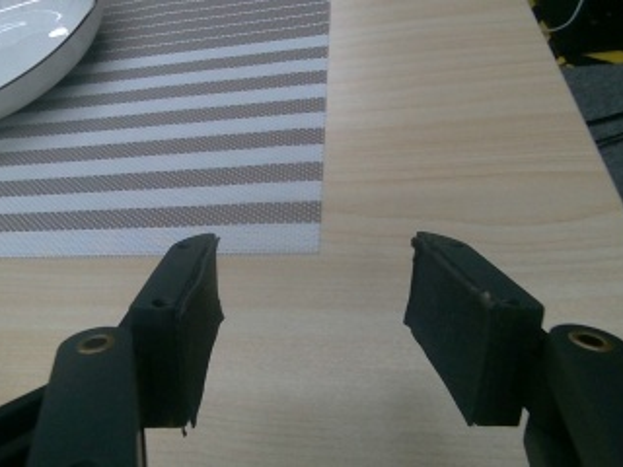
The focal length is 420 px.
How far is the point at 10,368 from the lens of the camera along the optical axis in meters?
0.158

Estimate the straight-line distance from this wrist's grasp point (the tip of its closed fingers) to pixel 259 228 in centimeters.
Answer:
7.2

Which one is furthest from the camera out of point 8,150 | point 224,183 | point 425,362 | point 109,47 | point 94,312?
point 109,47

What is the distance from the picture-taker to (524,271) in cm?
15.9

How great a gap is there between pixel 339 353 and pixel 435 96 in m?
0.136

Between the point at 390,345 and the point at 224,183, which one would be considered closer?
the point at 390,345

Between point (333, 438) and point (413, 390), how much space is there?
0.099ft

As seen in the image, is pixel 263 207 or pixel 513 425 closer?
pixel 513 425

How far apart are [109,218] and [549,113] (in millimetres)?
207

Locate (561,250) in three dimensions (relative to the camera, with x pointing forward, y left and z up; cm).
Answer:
(16.2, -9.1, -0.6)

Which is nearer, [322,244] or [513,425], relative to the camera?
[513,425]

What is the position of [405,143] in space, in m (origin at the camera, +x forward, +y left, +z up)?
(0.198, -0.043, 0.041)

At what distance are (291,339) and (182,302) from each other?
8.8cm

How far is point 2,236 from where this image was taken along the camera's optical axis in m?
0.195

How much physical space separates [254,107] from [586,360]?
0.637 feet

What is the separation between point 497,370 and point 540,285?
94 millimetres

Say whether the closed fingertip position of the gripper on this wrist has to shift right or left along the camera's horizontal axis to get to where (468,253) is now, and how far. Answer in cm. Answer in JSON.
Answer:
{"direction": "right", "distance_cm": 3.3}

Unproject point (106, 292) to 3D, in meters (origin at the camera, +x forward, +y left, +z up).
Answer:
(0.172, 0.087, -0.025)

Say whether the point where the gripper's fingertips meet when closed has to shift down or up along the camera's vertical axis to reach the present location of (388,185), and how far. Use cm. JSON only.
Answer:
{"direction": "up", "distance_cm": 2.7}

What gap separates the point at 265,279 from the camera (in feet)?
0.550

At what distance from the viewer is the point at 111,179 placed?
0.681 feet

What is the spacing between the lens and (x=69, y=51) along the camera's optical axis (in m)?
0.231

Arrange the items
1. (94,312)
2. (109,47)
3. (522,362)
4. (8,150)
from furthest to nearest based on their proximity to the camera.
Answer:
(109,47) > (8,150) > (94,312) > (522,362)

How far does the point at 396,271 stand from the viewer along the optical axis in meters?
0.164

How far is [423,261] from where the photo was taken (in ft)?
0.317

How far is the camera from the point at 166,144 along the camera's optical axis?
21.7 centimetres

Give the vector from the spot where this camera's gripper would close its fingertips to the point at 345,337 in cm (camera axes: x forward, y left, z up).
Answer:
(3.9, -1.3, -3.0)
